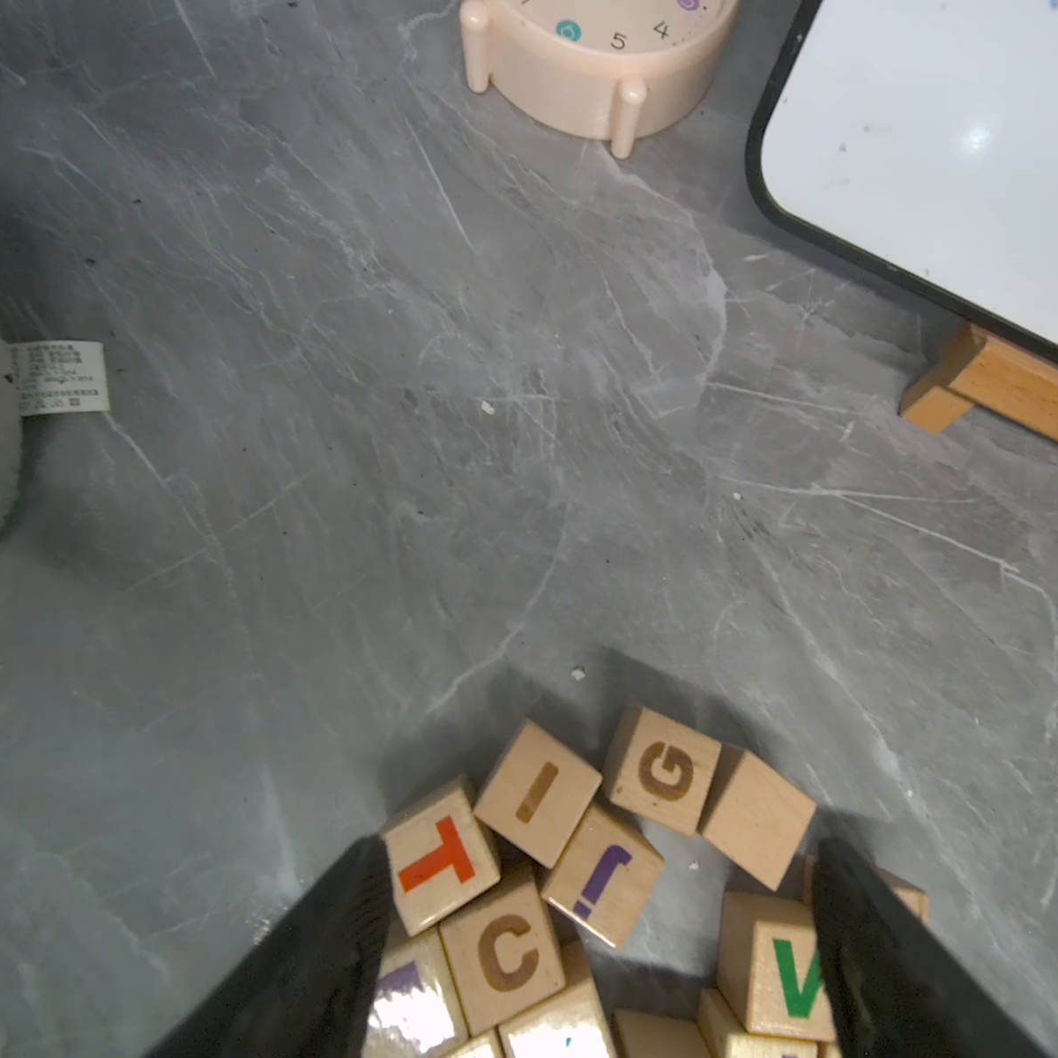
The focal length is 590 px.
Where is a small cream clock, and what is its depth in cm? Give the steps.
Pixel: (606, 68)
Edges: (467, 79), (710, 79)
Span in pixels = 710 − 467 = 243 px
Physical span ≈ 10.6 cm
Distance = focal length × physical span ÷ span in pixels = 590 × 10.6 ÷ 243 = 25.7 cm
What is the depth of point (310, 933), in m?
0.071
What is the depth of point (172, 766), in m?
0.194
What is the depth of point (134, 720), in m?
0.195
